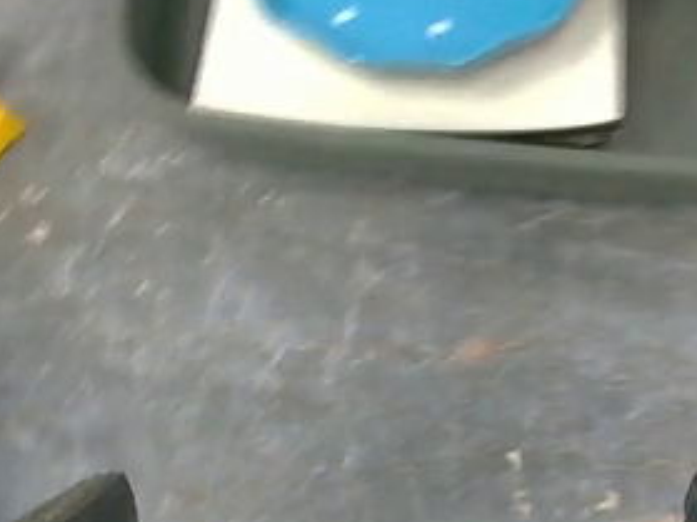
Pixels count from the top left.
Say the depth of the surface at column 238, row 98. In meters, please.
0.500 m

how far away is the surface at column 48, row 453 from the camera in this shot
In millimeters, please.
467 mm

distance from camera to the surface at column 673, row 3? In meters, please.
0.540 m

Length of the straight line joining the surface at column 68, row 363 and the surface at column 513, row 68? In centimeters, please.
26.3 cm

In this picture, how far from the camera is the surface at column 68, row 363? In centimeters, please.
48.6 cm

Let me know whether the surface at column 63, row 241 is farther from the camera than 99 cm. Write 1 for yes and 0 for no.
0

